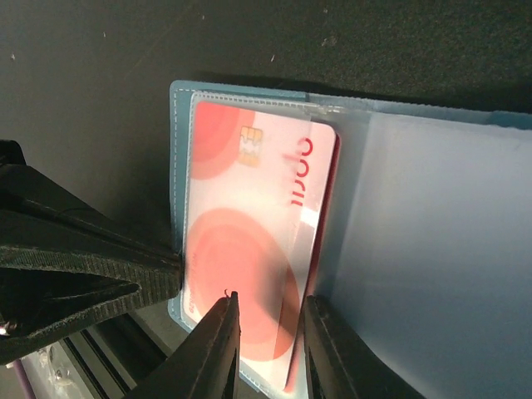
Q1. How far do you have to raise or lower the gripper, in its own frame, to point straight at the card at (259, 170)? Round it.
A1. Up 4 centimetres.

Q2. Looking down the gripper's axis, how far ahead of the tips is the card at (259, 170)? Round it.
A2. Roughly 2 centimetres.

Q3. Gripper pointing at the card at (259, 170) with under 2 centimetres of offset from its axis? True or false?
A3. false

